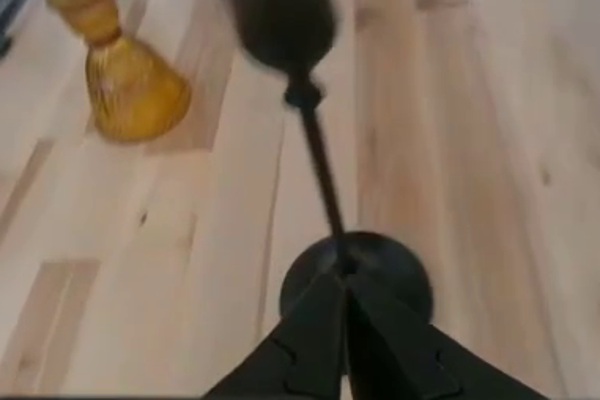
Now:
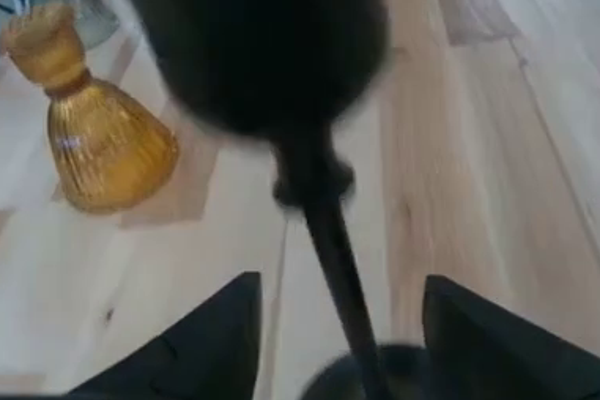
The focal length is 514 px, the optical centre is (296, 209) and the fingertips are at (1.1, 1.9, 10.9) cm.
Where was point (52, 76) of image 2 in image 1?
[92, 29]
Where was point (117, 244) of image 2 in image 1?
[143, 167]
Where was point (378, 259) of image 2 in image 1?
[350, 172]
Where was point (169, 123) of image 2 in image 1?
[181, 73]
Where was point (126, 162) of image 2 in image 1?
[149, 103]
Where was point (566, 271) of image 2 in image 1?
[484, 186]
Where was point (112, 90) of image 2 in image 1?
[138, 43]
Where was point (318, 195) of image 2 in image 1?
[310, 101]
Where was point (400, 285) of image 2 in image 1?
[365, 194]
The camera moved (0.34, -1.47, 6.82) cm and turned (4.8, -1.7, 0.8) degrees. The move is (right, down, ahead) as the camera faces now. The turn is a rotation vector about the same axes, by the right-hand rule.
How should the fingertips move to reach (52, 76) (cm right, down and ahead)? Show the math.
Same point in image 1: (92, 29)
Lens distortion: small
Corrected for the turn = (92, 29) rotated by (-4.8, 1.7, -0.8) degrees = (112, 80)
Parallax in x = 112 - 52 = 60 px
Pixels from centre = 112 - 296 = -184 px
Depth = (focal length * move right - pixels from centre * move ahead) / parallax = (514 * 0.34 - (-184) * 6.82) / 60 = (174.76 - (-1254.88)) / 60 = 1429.64 / 60 = 23.8 cm
Right of the camera = (x - centre x) * depth / focal length = (52 - 296) * 23.8 / 514 = -11.3 cm
Down from the camera = (y - centre y) * depth / focal length = (76 - 209) * 23.8 / 514 = -6.2 cm
Offset = (right, down, depth) - fingertips = (-11.3, -6.2, 23.8) - (1.1, 1.9, 10.9) = (-12.4, -8.1, 12.9) cm
If I closed now, would that point be between the fingertips? no
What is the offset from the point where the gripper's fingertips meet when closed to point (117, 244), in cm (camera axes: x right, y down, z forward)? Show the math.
Same point in image 1: (143, 167)
Lens distortion: small
Corrected for the turn = (143, 167) rotated by (-4.8, 1.7, -0.8) degrees = (160, 212)
Parallax in x = 160 - 117 = 43 px
Pixels from centre = 160 - 296 = -136 px
Depth = (focal length * move right - pixels from centre * move ahead) / parallax = (514 * 0.34 - (-136) * 6.82) / 43 = (174.76 - (-927.52)) / 43 = 1102.28 / 43 = 25.6 cm
Right of the camera = (x - centre x) * depth / focal length = (117 - 296) * 25.6 / 514 = -8.9 cm
Down from the camera = (y - centre y) * depth / focal length = (244 - 209) * 25.6 / 514 = 1.7 cm
Offset = (right, down, depth) - fingertips = (-8.9, 1.7, 25.6) - (1.1, 1.9, 10.9) = (-10.0, -0.2, 14.7) cm
If I closed now, would that point be between the fingertips? no
